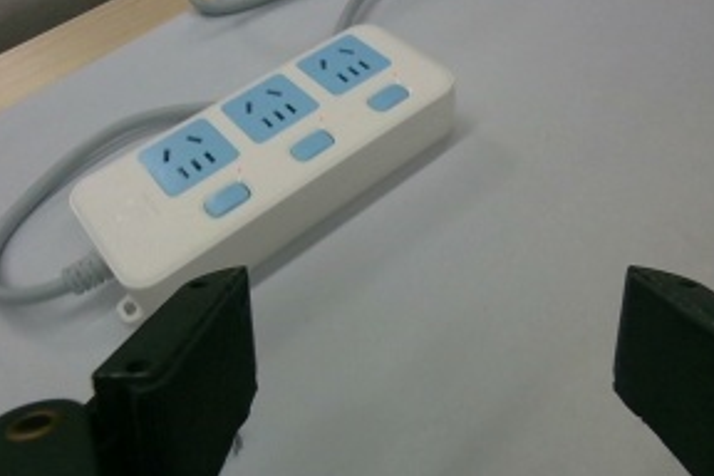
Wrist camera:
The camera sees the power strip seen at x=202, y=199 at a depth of 21.4 centimetres.
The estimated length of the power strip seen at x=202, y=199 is 16.4 centimetres.
